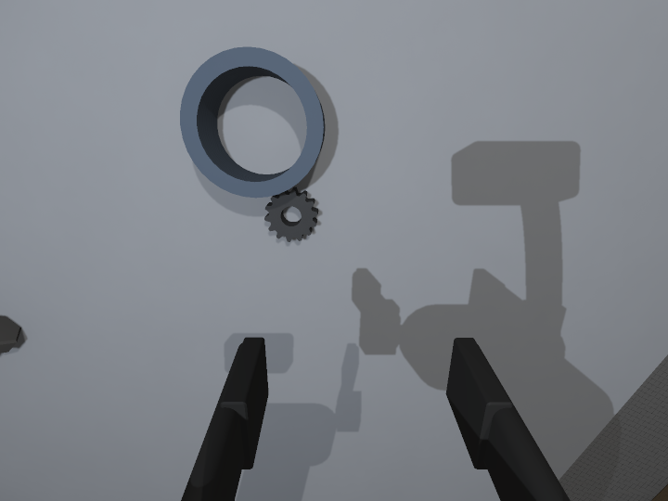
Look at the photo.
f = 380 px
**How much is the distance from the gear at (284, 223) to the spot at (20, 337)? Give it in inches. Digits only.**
11.3

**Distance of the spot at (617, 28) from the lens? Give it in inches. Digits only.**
11.2

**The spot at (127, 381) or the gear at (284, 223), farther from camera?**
spot at (127, 381)

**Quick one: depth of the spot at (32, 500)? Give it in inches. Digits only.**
17.0

